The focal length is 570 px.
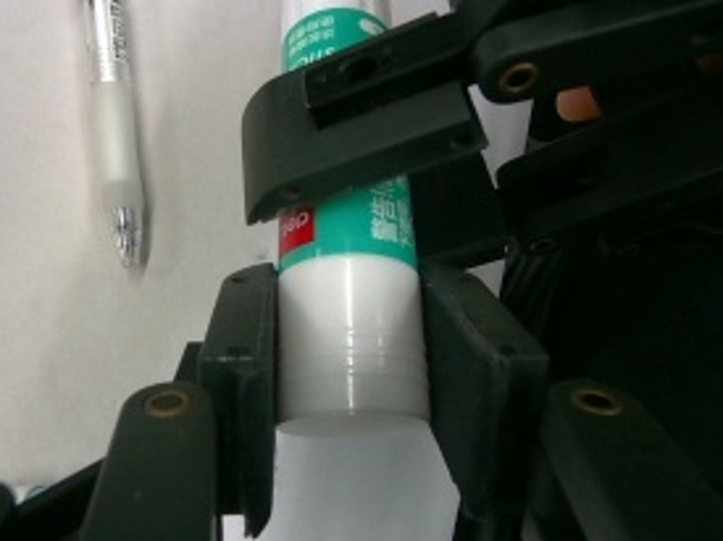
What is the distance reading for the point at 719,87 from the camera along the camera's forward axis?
11.1 cm

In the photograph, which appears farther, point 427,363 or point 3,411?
point 3,411

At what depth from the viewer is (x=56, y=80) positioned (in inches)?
6.48

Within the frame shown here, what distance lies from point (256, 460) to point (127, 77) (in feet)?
0.454

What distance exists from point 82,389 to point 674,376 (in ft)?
0.665

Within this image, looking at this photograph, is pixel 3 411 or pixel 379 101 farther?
pixel 3 411

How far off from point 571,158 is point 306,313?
70 mm

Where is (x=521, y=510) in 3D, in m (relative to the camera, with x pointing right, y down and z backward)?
(0.018, 0.028, -0.068)

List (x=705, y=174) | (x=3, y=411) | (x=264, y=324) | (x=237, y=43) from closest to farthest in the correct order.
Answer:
(x=264, y=324) < (x=705, y=174) < (x=3, y=411) < (x=237, y=43)

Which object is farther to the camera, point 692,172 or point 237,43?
point 237,43

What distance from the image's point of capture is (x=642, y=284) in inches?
8.85

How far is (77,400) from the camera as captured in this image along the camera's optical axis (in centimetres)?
14.7

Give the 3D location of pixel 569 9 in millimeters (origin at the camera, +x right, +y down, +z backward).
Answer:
(27, -34, -77)

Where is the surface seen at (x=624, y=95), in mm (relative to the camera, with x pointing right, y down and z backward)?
(53, -36, -122)

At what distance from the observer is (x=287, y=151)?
82 mm

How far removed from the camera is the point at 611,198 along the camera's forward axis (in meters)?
0.115

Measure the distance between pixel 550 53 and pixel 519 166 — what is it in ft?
0.155

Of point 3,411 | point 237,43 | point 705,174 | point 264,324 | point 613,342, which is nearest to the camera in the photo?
point 264,324

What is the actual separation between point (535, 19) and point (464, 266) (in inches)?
2.08

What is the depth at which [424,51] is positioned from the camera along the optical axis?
0.081m

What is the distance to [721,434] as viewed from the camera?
0.215 m

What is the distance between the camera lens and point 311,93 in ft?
0.271
